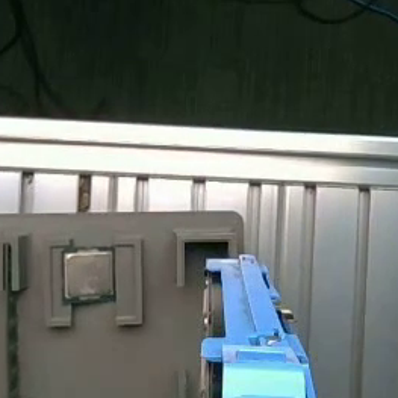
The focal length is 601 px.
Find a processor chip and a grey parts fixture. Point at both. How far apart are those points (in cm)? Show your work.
Processor chip: pixel (88, 273), depth: about 40.1 cm
Grey parts fixture: pixel (41, 332), depth: about 40.6 cm
Gap across the image: about 5.2 cm
Depth gap = 40.6 - 40.1 = 0.5 cm
Distance = sqrt(gap across the image^2 + depth gap^2) = sqrt(5.2^2 + 0.5^2) = 5.2 cm
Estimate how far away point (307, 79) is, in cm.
127.5
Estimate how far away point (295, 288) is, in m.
0.43
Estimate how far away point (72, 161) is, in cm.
41.8
